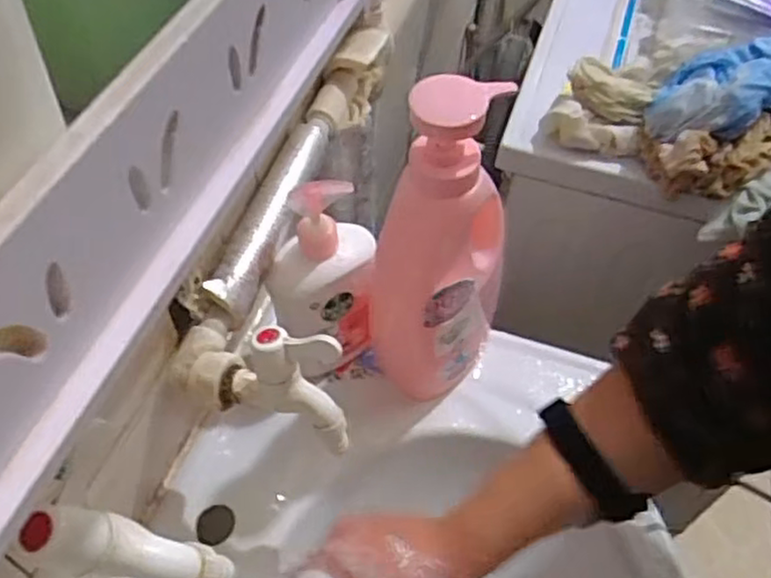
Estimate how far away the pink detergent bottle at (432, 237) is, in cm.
52.5
